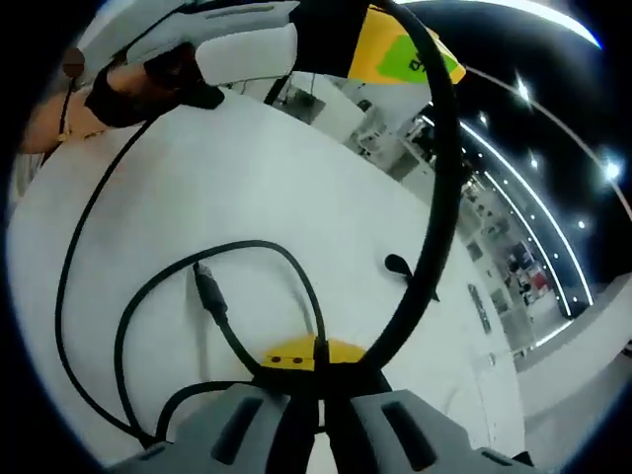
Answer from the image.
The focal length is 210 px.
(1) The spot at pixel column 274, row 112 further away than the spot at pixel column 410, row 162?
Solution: no
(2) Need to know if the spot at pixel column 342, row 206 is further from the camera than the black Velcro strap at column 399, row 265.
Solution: yes
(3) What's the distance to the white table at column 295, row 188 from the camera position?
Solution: 22.3 centimeters
